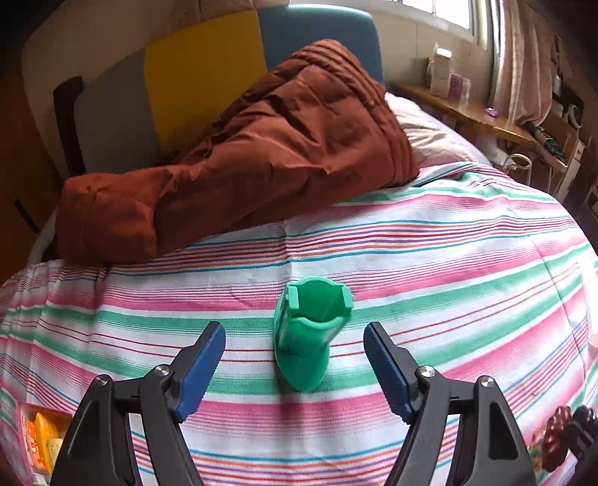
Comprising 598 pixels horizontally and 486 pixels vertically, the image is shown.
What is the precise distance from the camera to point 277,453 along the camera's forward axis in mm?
105

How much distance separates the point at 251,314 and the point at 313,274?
5.7 cm

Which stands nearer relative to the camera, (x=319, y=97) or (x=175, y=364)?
(x=175, y=364)

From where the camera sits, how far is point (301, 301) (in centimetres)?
12.0

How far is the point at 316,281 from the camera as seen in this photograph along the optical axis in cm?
11.5

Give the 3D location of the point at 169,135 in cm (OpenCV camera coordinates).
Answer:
(-39.8, -40.1, 57.4)

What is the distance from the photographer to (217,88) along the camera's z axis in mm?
504

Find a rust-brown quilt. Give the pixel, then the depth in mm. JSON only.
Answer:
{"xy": [242, 150], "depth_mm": 191}

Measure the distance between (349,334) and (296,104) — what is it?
0.269 m

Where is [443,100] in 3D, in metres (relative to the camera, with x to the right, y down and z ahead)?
(0.542, -0.582, 0.546)

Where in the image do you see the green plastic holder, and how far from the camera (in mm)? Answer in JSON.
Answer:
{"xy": [310, 333], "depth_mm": 104}

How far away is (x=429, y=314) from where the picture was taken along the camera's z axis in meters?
0.153

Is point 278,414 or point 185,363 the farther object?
point 278,414

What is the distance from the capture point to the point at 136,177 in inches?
7.37

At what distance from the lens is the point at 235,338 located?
0.156 m

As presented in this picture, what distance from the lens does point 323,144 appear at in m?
0.222

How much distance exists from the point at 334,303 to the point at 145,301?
0.553ft

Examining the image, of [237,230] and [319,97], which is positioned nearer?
[237,230]

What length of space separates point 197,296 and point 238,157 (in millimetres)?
127
